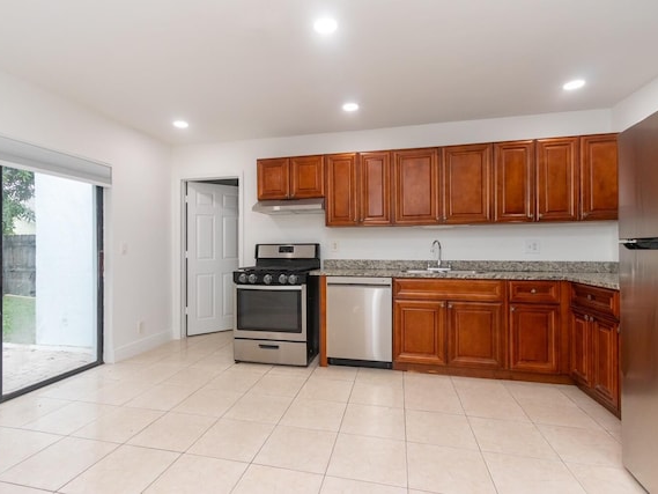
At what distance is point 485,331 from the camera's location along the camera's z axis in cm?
306

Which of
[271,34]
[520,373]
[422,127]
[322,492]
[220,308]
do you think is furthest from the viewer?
[220,308]

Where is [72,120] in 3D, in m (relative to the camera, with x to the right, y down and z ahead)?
(-2.25, -1.10, 2.95)

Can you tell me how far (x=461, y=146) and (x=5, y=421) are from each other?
4157 millimetres

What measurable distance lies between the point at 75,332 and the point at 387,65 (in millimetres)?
3652

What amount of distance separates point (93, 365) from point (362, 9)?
3.76 m

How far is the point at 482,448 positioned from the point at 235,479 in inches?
54.7

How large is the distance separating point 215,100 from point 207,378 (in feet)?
7.98

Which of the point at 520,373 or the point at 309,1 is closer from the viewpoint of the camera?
the point at 309,1

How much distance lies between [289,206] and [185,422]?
213cm

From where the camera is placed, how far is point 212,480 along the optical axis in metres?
1.70

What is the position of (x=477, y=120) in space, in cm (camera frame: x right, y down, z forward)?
(150, -128, 357)

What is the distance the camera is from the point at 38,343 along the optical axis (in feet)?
9.70

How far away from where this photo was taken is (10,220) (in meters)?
2.64

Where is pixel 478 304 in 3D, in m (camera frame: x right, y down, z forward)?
(1.30, 0.50, 3.07)

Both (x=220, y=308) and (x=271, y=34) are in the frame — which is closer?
(x=271, y=34)

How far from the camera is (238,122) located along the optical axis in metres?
3.49

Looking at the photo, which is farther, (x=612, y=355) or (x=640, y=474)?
(x=612, y=355)

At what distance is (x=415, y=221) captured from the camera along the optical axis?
3419 millimetres

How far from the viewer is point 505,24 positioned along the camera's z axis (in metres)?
2.01

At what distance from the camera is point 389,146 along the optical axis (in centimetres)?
376

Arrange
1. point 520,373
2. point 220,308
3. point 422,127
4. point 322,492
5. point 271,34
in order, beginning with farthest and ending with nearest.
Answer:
1. point 220,308
2. point 422,127
3. point 520,373
4. point 271,34
5. point 322,492

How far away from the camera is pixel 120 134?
137 inches
